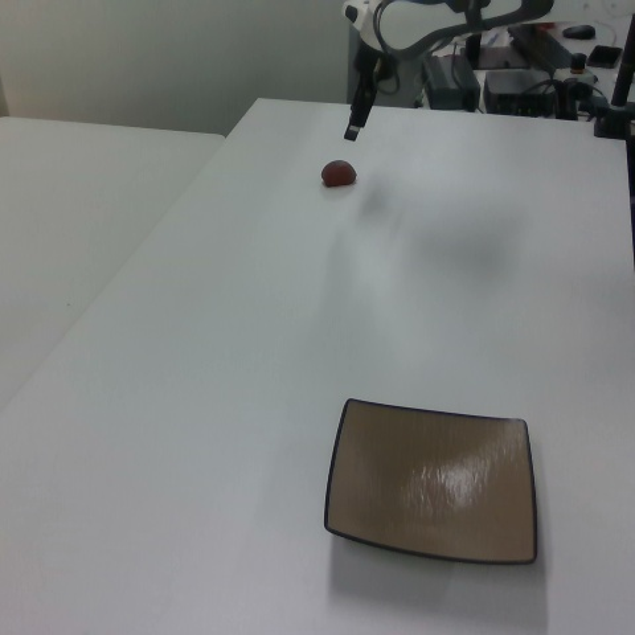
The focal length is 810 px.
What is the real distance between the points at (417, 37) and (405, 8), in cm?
4.3
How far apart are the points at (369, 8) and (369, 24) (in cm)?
2.5
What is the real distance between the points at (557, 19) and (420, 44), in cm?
18.4
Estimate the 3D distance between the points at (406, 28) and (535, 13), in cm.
17.6
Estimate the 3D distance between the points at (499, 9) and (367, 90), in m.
0.321
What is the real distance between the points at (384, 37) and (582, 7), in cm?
26.9
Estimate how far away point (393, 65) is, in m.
1.337
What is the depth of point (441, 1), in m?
1.104
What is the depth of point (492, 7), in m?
1.061
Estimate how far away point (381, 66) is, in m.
1.333
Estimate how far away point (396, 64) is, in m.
1.340
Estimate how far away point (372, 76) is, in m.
1.348
